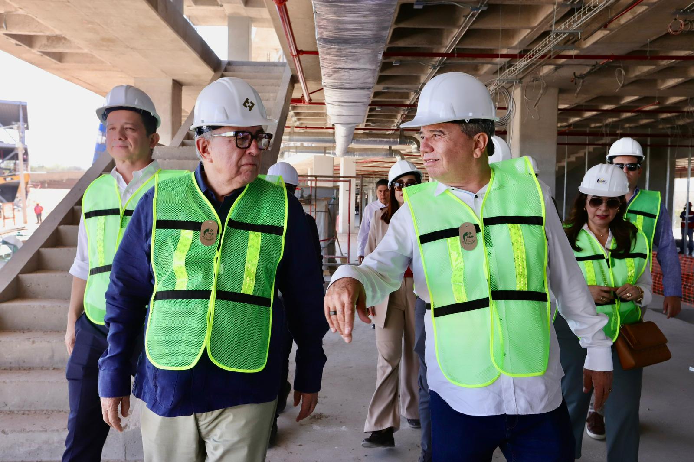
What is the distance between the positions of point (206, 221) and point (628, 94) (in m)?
13.2

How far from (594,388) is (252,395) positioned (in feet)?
4.76

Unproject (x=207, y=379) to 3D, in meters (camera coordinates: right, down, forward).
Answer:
(-0.47, 0.51, 1.93)

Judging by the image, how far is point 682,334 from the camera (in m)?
7.71

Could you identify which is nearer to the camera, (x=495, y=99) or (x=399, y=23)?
(x=399, y=23)

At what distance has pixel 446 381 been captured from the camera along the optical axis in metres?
1.96

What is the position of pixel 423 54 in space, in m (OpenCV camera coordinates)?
(1.29, -2.96, 9.52)

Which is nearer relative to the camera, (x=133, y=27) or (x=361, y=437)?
(x=361, y=437)

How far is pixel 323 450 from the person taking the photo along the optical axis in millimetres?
4102

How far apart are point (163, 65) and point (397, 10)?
5335 mm

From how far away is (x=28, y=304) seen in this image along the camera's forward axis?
18.0ft

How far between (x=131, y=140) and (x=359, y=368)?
13.0 ft

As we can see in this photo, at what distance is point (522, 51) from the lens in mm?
9695

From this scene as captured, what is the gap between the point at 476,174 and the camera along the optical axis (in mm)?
2076

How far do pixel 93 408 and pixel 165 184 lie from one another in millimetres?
1377

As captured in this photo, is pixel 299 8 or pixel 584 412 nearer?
pixel 584 412

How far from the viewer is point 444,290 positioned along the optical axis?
195 cm

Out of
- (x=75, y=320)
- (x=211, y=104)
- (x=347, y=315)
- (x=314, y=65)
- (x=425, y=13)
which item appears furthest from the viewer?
(x=314, y=65)

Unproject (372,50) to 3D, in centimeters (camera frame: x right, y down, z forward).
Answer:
(30, -216, 678)

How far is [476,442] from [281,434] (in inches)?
111

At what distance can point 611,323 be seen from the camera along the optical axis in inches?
123

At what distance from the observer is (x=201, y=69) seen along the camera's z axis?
36.9 ft

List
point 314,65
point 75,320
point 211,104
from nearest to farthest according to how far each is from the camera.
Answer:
1. point 211,104
2. point 75,320
3. point 314,65
